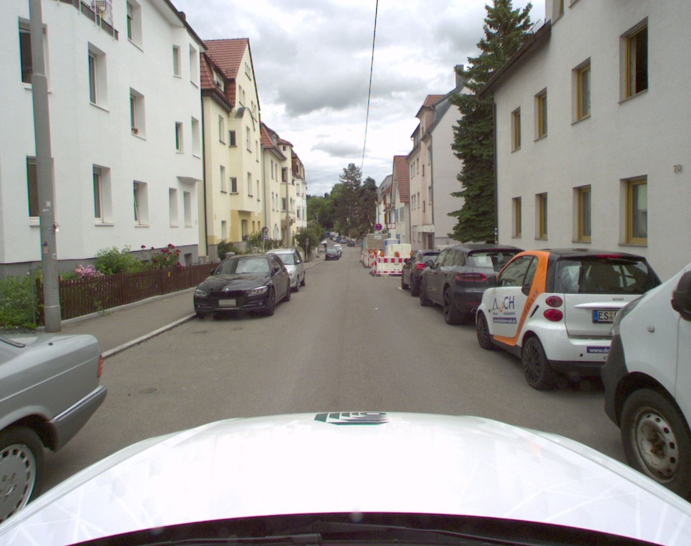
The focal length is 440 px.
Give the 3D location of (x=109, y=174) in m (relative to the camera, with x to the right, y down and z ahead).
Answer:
(-6.69, -2.75, 12.29)

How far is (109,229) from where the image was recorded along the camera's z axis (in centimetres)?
1230

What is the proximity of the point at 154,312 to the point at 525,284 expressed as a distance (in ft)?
28.7

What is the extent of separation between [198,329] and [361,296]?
19.6 ft

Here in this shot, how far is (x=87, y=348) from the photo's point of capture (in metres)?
3.28

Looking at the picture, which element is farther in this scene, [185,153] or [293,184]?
[293,184]

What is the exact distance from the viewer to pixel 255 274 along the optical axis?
35.1 feet

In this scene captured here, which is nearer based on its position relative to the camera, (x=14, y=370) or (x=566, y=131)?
(x=14, y=370)

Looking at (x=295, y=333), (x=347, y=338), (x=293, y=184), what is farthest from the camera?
(x=293, y=184)

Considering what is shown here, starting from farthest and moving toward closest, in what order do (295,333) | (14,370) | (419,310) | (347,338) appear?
(419,310), (295,333), (347,338), (14,370)

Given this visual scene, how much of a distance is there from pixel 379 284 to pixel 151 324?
11042 millimetres

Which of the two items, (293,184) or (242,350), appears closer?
(242,350)

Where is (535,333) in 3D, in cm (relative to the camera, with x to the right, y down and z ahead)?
(213, 66, 499)

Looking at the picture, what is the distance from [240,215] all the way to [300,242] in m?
26.2

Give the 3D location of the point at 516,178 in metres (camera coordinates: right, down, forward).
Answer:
(5.73, -3.14, 14.56)

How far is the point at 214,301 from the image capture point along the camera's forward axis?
9.84 metres

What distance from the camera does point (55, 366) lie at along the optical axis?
289 centimetres

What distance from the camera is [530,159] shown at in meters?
13.4

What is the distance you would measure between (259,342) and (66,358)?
4.49 meters

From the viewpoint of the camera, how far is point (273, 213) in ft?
140

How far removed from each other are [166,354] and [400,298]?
7.88 meters

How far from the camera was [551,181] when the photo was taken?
39.7 feet

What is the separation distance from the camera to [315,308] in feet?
37.2
